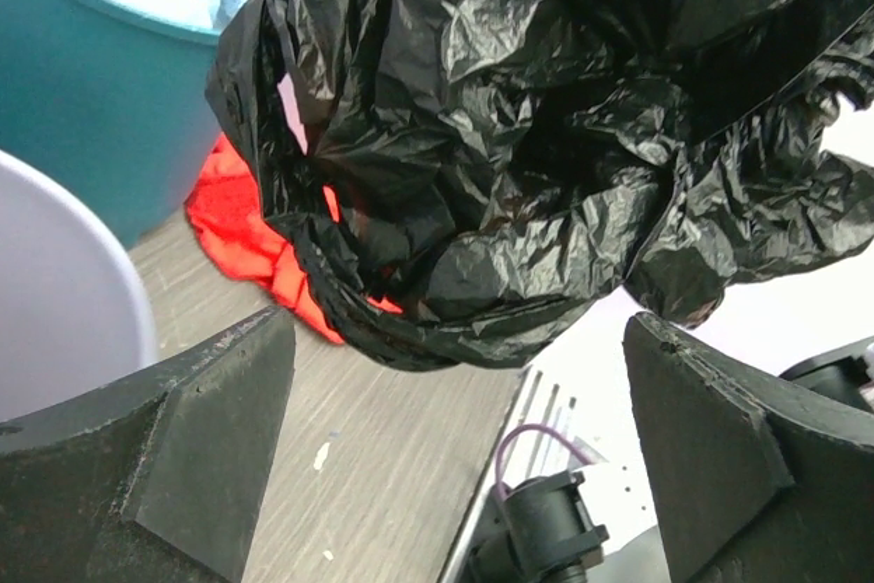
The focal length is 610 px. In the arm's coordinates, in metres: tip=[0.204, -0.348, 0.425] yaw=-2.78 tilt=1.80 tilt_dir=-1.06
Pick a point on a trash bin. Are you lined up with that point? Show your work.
Trash bin: pixel (11, 306)
Spot straight below the gripper: (457, 325)
Gap right in the image ≈ -0.149 m
Gap up in the image ≈ 0.125 m
Image right, in the arm's axes = (cos(yaw), sin(yaw)) = (cos(-2.78), sin(-2.78)) = (-0.935, -0.354)
Image up, in the arm's axes = (-sin(yaw), cos(yaw)) = (0.354, -0.935)
Move = gap right × image right + gap up × image up = -0.149 × (-0.935, -0.354) + 0.125 × (0.354, -0.935) = (0.184, -0.064) m
Target = tip + move = (0.204, -0.348) + (0.184, -0.064) = (0.388, -0.412) m
Length of the move = √(0.184² + (-0.064)²) = 0.195 m
Lined up (within 0.02 m)? 0.195 ≥ 0.02, so no
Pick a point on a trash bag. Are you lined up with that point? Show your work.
Trash bag: pixel (597, 147)
Spot straight below the gripper: (457, 325)
Gap right in the image ≈ 0.019 m
Gap up in the image ≈ 0.042 m
Image right, in the arm's axes = (cos(yaw), sin(yaw)) = (cos(-2.78), sin(-2.78)) = (-0.935, -0.354)
Image up, in the arm's axes = (-sin(yaw), cos(yaw)) = (0.354, -0.935)
Move = gap right × image right + gap up × image up = 0.019 × (-0.935, -0.354) + 0.042 × (0.354, -0.935) = (-0.003, -0.046) m
Target = tip + move = (0.204, -0.348) + (-0.003, -0.046) = (0.201, -0.394) m
Length of the move = √((-0.003)² + (-0.046)²) = 0.046 m
Lined up (within 0.02 m)? 0.046 ≥ 0.02, so no
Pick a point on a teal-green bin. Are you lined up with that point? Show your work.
Teal-green bin: pixel (77, 74)
Spot straight below the gripper: (457, 325)
Gap right in the image ≈ -0.221 m
Gap up in the image ≈ 0.321 m
Image right, in the arm's axes = (cos(yaw), sin(yaw)) = (cos(-2.78), sin(-2.78)) = (-0.935, -0.354)
Image up, in the arm's axes = (-sin(yaw), cos(yaw)) = (0.354, -0.935)
Move = gap right × image right + gap up × image up = -0.221 × (-0.935, -0.354) + 0.321 × (0.354, -0.935) = (0.320, -0.222) m
Target = tip + move = (0.204, -0.348) + (0.320, -0.222) = (0.524, -0.570) m
Length of the move = √(0.320² + (-0.222)²) = 0.389 m
Lined up (within 0.02 m)? 0.389 ≥ 0.02, so no
